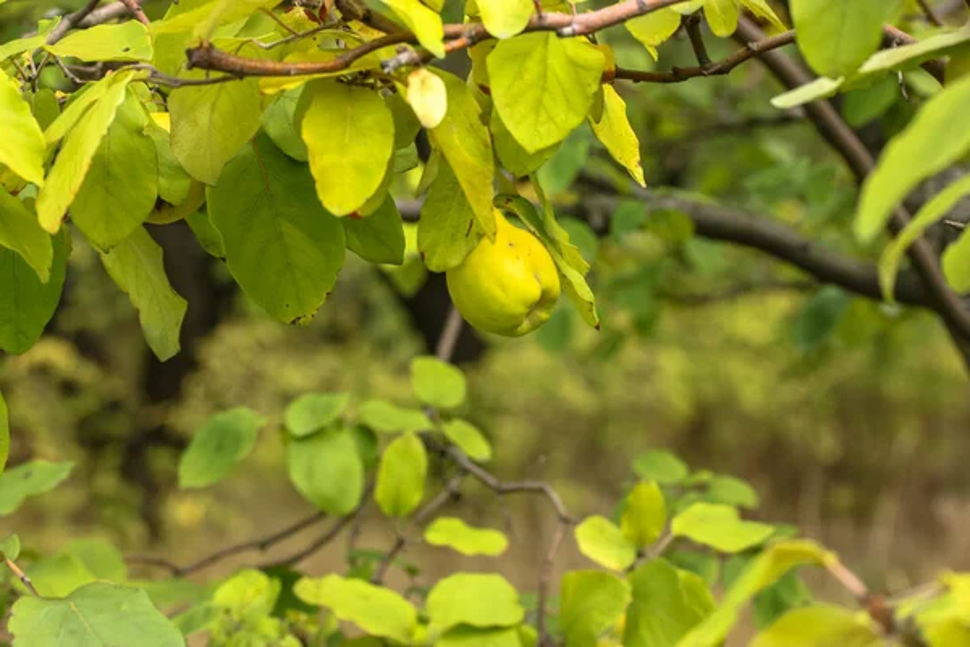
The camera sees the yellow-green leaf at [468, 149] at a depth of 90.5 centimeters.
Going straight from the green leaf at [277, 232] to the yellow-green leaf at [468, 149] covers 15.3 centimeters.
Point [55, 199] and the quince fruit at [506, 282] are 25.7 centimeters apart.
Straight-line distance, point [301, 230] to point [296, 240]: 0.6 centimeters.
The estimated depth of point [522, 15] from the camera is 88.1 centimeters.
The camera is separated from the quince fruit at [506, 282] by 98.1 centimeters.
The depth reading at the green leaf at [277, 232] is 100.2 centimeters.
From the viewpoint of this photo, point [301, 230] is 100.3 centimeters away.
